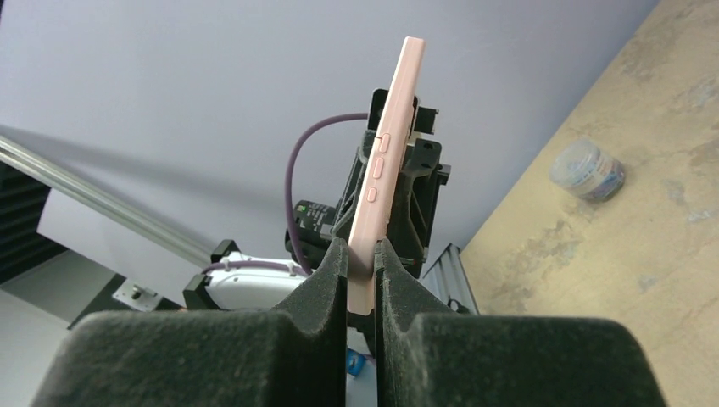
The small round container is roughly 0.070 meters across.
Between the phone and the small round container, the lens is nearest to the phone.
